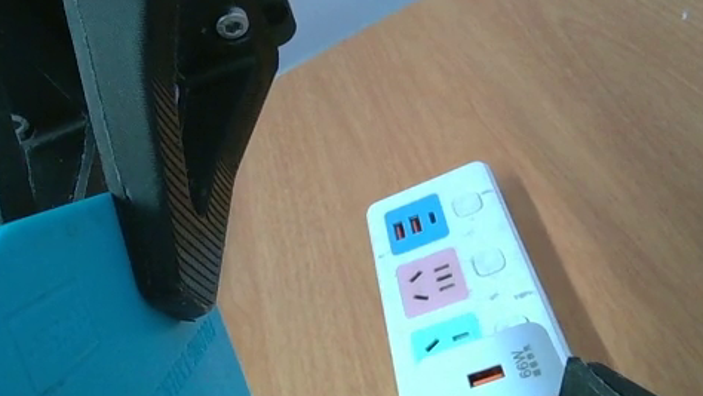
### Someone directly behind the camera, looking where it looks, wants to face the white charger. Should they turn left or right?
right

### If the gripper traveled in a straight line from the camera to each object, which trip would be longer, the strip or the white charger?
the strip

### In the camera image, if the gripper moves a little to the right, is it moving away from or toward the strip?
toward

